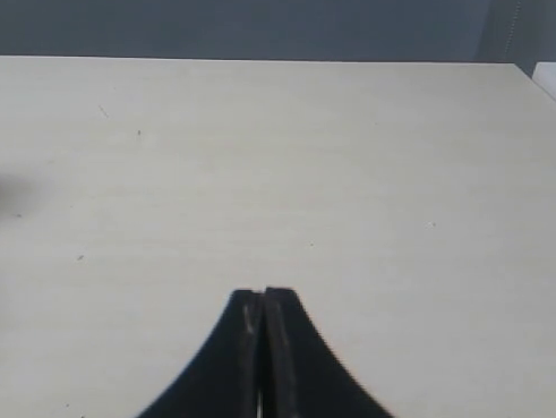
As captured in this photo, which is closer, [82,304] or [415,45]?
[82,304]

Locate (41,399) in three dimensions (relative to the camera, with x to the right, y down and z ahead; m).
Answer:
(-0.124, 0.099, 0.298)

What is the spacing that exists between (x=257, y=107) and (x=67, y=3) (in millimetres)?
433

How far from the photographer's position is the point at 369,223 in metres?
0.427

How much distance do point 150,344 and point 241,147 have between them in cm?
22.5

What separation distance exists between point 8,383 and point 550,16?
0.973 meters

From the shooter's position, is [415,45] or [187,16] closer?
[187,16]

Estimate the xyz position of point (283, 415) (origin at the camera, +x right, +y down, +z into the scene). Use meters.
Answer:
(0.001, 0.027, 0.074)

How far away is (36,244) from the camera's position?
391mm

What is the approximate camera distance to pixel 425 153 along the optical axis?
0.512 meters

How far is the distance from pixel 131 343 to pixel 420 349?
0.554 feet

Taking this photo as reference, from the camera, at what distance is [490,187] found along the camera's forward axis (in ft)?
1.551

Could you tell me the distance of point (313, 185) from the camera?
1.520 ft

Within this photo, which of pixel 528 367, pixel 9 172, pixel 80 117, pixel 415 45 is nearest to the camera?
pixel 528 367

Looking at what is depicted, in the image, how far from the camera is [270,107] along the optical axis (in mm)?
570

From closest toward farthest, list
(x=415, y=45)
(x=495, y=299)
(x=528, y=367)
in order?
(x=528, y=367) → (x=495, y=299) → (x=415, y=45)

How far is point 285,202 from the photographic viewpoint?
0.443 metres

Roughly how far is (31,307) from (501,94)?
51.5 cm

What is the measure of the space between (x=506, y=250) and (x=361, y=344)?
0.478ft

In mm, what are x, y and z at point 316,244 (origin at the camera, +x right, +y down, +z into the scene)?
(28, 25, 405)

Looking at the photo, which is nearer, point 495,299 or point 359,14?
point 495,299

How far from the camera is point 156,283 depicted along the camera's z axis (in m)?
0.367

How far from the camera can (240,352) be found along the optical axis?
89 mm
